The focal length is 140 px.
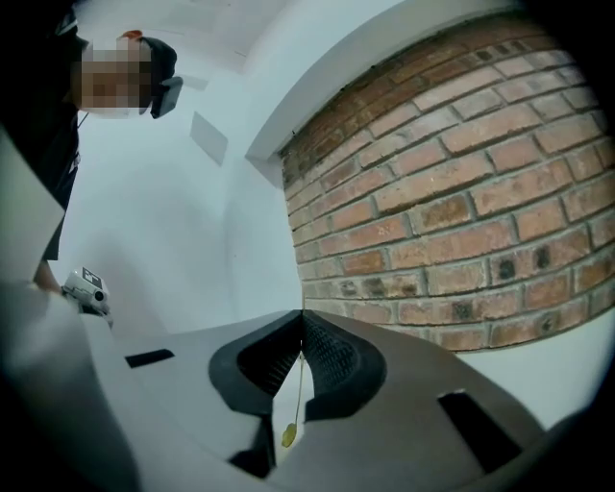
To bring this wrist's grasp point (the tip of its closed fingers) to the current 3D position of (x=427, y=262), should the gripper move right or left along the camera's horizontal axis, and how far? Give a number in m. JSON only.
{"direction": "right", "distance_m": 0.224}

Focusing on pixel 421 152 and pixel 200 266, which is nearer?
pixel 421 152

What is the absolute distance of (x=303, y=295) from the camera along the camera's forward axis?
1.543ft

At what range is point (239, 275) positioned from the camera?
1.279ft

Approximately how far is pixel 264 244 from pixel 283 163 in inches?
13.32

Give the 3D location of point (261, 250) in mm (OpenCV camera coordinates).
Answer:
(-144, 23, 442)

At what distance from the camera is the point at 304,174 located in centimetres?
45.6

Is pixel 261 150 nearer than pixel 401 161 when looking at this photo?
No

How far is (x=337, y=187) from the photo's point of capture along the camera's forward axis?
363mm

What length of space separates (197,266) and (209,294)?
93mm

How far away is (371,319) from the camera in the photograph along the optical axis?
297mm

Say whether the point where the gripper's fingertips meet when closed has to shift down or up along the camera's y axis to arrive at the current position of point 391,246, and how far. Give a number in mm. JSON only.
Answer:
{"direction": "up", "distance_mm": 46}

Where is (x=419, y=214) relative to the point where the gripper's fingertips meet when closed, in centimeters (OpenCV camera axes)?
(21.4, -10.5, 12.1)

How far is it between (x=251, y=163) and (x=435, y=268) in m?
0.627

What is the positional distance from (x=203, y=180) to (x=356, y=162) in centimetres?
52.7

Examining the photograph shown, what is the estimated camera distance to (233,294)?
0.374m

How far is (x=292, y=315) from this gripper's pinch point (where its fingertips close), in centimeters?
0.8

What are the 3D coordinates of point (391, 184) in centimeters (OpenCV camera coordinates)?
(17.2, -11.9, 26.3)

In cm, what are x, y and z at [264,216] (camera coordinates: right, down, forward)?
(-14.5, -8.9, 47.4)

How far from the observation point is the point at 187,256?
0.377 metres

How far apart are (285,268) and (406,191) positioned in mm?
396

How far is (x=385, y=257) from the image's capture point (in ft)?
0.911

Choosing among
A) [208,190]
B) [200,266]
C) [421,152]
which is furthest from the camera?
[208,190]

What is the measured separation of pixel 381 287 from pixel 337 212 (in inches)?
8.21

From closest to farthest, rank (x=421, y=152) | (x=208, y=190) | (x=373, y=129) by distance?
1. (x=421, y=152)
2. (x=373, y=129)
3. (x=208, y=190)

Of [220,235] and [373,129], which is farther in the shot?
[220,235]

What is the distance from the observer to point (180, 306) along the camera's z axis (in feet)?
1.106
